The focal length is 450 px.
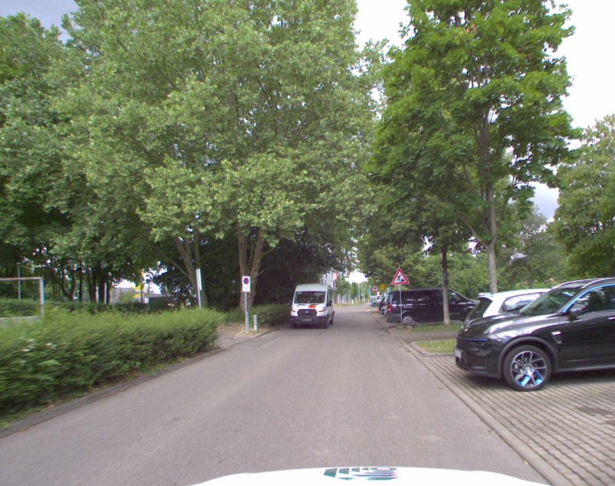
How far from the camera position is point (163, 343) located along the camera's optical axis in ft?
33.5

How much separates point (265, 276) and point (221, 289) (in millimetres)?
3197

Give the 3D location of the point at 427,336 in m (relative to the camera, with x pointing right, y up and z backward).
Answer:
(4.46, -3.39, -15.78)

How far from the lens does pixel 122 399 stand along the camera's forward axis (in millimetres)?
7299

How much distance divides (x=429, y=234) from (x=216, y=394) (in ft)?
45.4

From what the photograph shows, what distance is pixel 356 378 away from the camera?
8.44 meters

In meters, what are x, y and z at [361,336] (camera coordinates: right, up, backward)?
(2.24, -3.74, -17.69)

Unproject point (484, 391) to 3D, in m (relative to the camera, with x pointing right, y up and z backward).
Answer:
(2.75, -2.27, -6.47)

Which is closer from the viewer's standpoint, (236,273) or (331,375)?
(331,375)

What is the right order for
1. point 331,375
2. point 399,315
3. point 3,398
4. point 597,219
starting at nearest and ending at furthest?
1. point 3,398
2. point 331,375
3. point 399,315
4. point 597,219

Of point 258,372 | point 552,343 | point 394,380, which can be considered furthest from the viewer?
point 258,372

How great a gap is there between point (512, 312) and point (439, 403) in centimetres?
285

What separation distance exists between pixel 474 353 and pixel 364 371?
289 cm

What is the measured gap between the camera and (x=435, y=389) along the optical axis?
22.8 feet

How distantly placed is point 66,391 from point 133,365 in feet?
5.24

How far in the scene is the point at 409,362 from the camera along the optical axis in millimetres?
10147

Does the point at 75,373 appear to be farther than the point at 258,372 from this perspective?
No

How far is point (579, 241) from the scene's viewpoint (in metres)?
37.7

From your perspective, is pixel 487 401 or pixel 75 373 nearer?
pixel 487 401

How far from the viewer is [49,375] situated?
246 inches

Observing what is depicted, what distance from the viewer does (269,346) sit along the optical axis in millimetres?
14724

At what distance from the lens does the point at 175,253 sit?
119 feet

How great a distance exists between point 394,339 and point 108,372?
1050 cm
